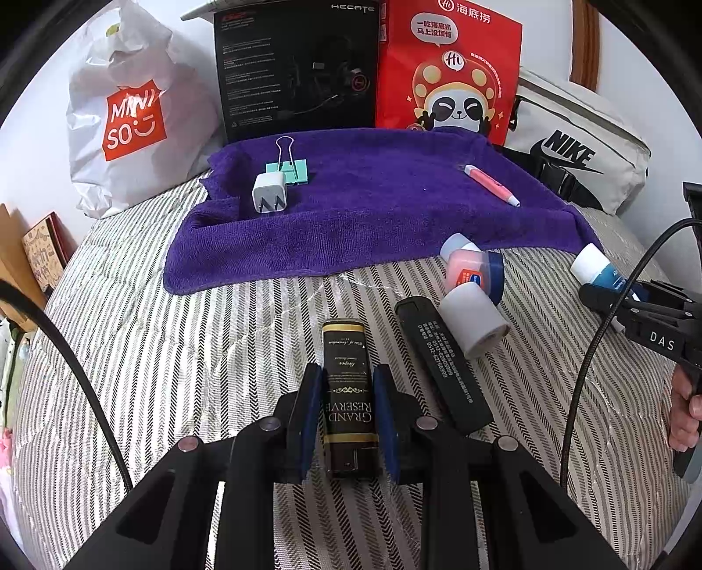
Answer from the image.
Operator: Determine whether the black bar located at column 443, row 364 is located at a distance greater than 5 cm from the camera. (Y/N)
Robot: Y
Operator: is the pink pen located at column 492, row 184 closer than 20 cm to the camera
(Y/N)
Robot: N
Operator: Compute the depth of the white tube located at column 472, row 318 in camera coordinates. I need it in cm.
Robot: In camera coordinates, the white tube located at column 472, row 318 has a depth of 12.0 cm.
Operator: I'd like to know the distance between the Vaseline jar located at column 472, row 272 and the white plug charger located at column 269, row 192. I need it in cm.
Robot: The real-world distance between the Vaseline jar located at column 472, row 272 and the white plug charger located at column 269, row 192 is approximately 16.4 cm.
Operator: How far from the camera would you say the Vaseline jar located at column 472, row 272 is in cm?
Robot: Measured from the camera, the Vaseline jar located at column 472, row 272 is 13.6 cm away.
Operator: distance camera the white plug charger located at column 269, row 192
I need it in cm.
Robot: The distance between the camera and the white plug charger located at column 269, row 192 comes out to 19.9 cm.
